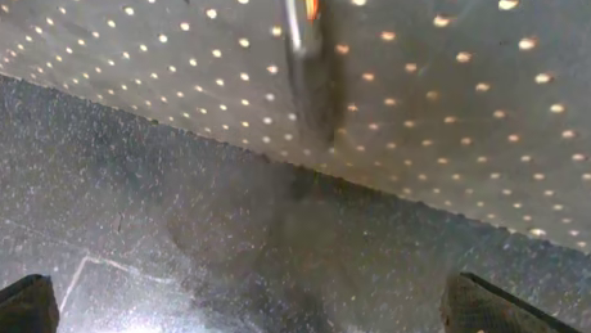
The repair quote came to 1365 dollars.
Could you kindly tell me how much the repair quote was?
1365 dollars
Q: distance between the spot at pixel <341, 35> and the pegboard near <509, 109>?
7.1 centimeters
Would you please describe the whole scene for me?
A grey board dotted with rows of small, bright holes slants across the upper part of the view, with a narrow, shiny piece in front of it at the top centre. Below it is a dark, speckled surface with a pale angular line at the lower left. Dark gripper tips show at the two bottom corners.
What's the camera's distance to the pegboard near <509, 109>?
16.9 centimeters
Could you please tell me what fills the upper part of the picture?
A grey board with rows of small holes
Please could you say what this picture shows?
It shows a close view of a grey perforated board above a dark speckled surface, with dark gripper tips at the bottom corners.
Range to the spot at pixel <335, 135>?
22.5 centimeters
